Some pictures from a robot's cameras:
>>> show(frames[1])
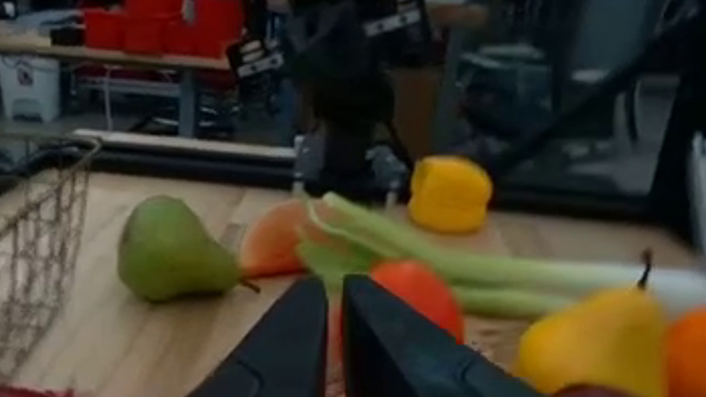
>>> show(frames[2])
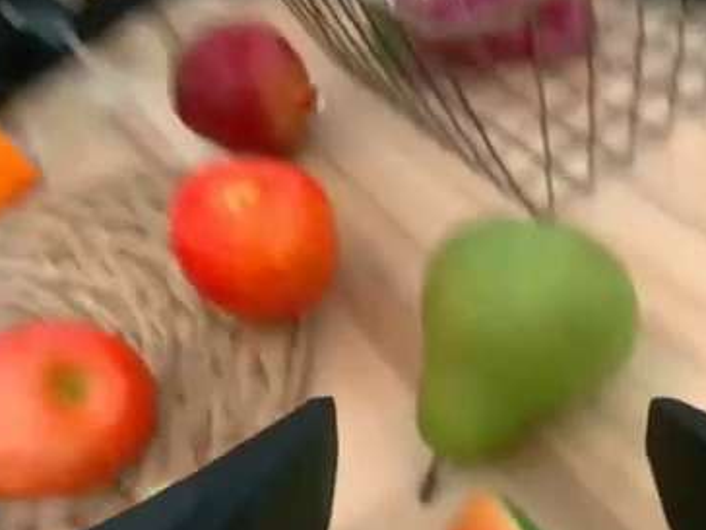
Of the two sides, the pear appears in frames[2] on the right.
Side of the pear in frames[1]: left.
